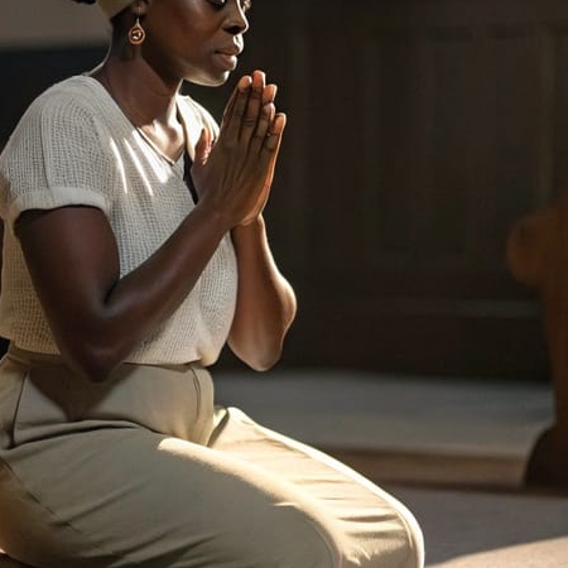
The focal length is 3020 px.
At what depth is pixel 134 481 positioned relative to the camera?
14.9 feet

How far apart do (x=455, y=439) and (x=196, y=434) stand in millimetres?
4937

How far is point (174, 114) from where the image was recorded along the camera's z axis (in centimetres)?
505

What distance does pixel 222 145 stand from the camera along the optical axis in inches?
184

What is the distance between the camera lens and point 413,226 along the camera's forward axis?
13880mm

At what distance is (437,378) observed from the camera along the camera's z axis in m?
13.5

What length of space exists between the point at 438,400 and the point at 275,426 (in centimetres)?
180

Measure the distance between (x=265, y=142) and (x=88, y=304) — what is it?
0.43 meters

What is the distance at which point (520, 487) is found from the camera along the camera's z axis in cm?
789

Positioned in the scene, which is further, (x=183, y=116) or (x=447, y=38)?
(x=447, y=38)

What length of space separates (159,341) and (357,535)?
431mm

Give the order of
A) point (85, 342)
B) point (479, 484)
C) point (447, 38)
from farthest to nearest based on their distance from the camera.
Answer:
point (447, 38), point (479, 484), point (85, 342)

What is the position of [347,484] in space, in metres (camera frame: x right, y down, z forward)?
(0.10, 0.32, 4.86)

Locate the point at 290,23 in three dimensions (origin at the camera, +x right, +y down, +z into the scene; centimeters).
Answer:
(3, -121, 1396)

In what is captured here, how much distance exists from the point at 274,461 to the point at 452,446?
4.55 m

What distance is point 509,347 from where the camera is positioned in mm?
13144

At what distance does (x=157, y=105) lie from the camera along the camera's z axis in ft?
16.1

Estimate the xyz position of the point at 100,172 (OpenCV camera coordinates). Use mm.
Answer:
(-282, -172, 4638)

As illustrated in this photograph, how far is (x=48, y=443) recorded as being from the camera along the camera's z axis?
4.66 meters

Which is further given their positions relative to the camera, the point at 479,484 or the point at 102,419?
the point at 479,484

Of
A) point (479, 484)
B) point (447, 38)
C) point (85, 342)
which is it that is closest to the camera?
point (85, 342)

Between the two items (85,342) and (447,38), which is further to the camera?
(447,38)

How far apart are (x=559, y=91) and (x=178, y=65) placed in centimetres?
851
